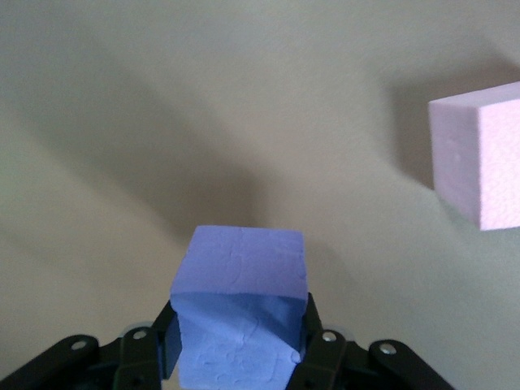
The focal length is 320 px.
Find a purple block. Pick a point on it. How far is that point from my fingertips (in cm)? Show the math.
Where the fingertips would meet: at (242, 317), depth: about 16.4 cm
Purple block: at (239, 296), depth: about 13.1 cm
Forward = object depth - fingertip depth = 13.1 - 16.4 = -3.3 cm
Right of the fingertips: about 0.1 cm
Down from the fingertips: about -2.2 cm
Distance = sqrt(forward^2 + right^2 + down^2) = sqrt((-3.3)^2 + 0.1^2 + (-2.2)^2) = 4.0 cm
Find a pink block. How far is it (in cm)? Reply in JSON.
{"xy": [475, 125], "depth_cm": 14.0}
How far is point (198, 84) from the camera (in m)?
0.209
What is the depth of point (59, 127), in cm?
23.6
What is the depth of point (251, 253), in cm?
15.8
